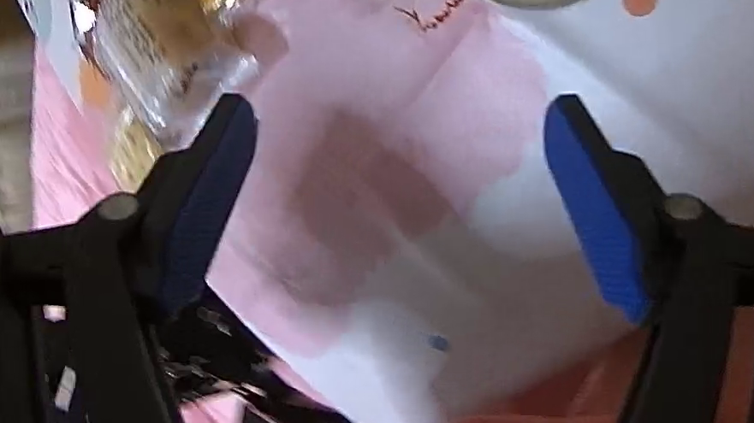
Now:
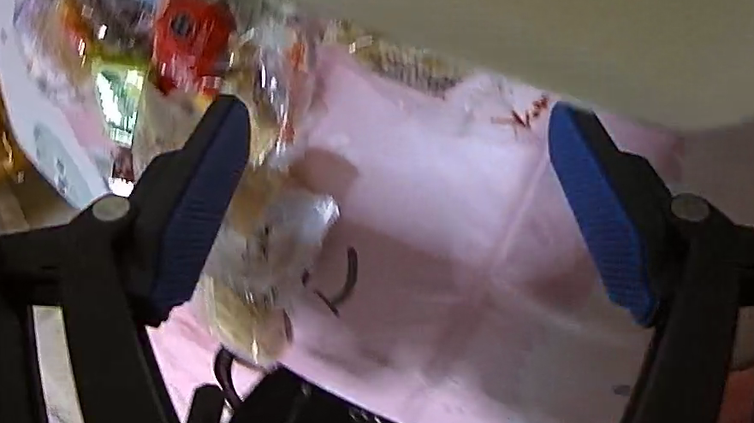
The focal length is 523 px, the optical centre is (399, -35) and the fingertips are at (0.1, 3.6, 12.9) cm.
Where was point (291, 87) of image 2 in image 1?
out of view
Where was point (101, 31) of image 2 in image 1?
out of view
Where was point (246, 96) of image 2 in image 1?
out of view
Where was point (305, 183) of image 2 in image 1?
[240, 43]
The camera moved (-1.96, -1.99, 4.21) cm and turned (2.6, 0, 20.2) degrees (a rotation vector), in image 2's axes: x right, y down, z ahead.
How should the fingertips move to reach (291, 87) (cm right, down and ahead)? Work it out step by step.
Match in image 1: out of view, so can't triangulate
Depth ≈ 19.1 cm
Right of the camera ≈ -4.1 cm
Down from the camera ≈ 4.6 cm
Offset = (right, down, depth) - fingertips = (-4.1, 4.6, 19.1) - (0.1, 3.6, 12.9) = (-4.2, 1.0, 6.2) cm
Between the fingers? no
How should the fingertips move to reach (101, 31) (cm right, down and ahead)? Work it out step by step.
Match in image 1: out of view, so can't triangulate
Depth ≈ 25.6 cm
Right of the camera ≈ -16.6 cm
Down from the camera ≈ 3.7 cm
Offset = (right, down, depth) - fingertips = (-16.6, 3.7, 25.6) - (0.1, 3.6, 12.9) = (-16.7, 0.1, 12.7) cm
Between the fingers? no
